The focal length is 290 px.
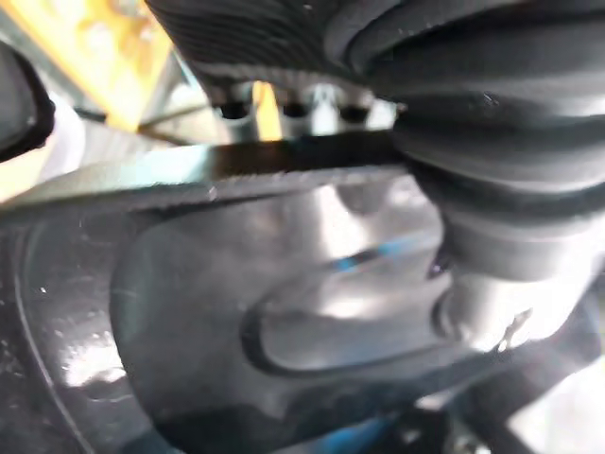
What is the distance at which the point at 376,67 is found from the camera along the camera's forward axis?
0.205ft

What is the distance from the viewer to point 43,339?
0.127 m

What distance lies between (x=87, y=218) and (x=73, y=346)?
0.070m

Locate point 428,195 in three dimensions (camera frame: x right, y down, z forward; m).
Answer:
(0.031, -0.011, 0.076)

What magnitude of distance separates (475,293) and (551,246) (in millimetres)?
40

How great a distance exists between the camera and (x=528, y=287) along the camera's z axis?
0.245ft

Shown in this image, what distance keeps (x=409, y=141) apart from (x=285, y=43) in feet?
0.125

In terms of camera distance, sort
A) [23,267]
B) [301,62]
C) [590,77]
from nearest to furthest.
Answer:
[590,77] → [301,62] → [23,267]

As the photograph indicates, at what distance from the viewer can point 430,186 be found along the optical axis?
2.87 inches

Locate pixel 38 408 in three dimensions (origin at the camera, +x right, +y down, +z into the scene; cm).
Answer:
(-12.6, 7.9, 12.9)

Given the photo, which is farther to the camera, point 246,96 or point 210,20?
point 246,96

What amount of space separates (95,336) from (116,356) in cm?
1.9

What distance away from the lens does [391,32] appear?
0.172 feet

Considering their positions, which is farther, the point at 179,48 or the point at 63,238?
the point at 63,238

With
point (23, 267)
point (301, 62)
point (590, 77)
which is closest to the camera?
point (590, 77)

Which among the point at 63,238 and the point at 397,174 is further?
the point at 63,238

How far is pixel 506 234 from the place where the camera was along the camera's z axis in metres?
0.065

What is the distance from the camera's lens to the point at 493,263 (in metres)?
0.076

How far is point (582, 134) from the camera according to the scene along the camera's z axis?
0.189 ft

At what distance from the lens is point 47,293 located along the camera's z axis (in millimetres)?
124

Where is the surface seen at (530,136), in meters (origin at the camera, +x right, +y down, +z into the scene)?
(0.040, -0.018, 0.052)

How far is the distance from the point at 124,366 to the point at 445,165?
19.2 cm
